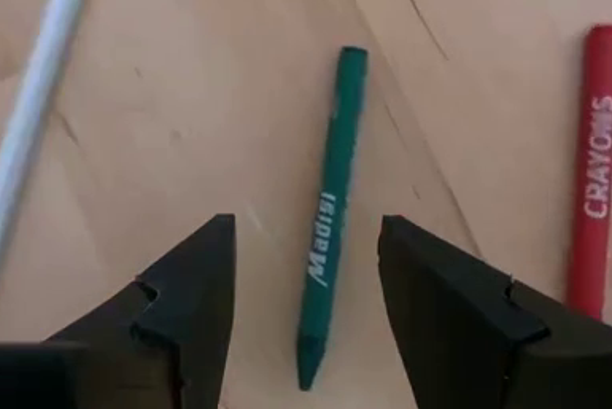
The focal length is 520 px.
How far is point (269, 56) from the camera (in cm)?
14.2
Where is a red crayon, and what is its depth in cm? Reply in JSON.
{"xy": [593, 161], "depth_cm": 13.4}
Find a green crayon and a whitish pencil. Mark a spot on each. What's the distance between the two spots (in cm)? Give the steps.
Green crayon: at (328, 231), depth ≈ 13.3 cm
Whitish pencil: at (23, 112), depth ≈ 13.7 cm
Offset in the image plane ≈ 8.6 cm
Depth offset = 13.7 − 13.3 = 0.4 cm
Total distance = √(offset in the image plane² + depth offset²) = √(8.6² + 0.4²) = 8.6 cm
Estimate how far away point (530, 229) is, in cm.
13.7
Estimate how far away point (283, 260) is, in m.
0.137
